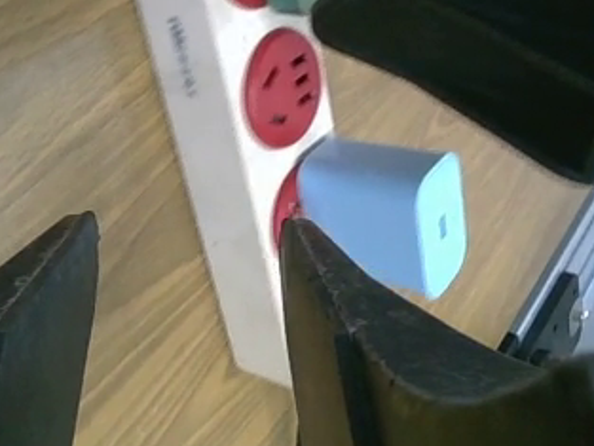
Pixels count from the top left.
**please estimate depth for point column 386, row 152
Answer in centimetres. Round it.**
That's 23 cm.

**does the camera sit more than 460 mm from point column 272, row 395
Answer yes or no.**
no

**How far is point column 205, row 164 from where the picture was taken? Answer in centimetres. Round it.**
I'd estimate 23 cm.

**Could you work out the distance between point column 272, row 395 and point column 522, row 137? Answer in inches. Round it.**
Around 7 in.

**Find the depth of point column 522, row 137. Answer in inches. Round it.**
The camera is 7 in from point column 522, row 137.

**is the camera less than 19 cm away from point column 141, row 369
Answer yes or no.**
no

